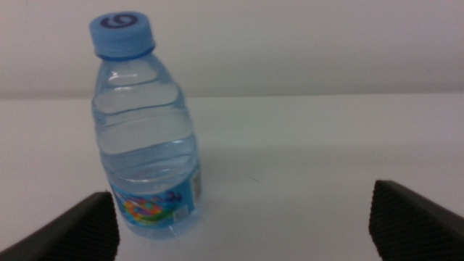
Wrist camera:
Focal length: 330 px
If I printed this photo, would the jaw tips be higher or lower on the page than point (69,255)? Higher.
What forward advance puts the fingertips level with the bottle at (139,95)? 0.075 m.
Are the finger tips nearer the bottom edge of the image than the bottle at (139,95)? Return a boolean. True.
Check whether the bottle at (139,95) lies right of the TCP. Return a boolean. False
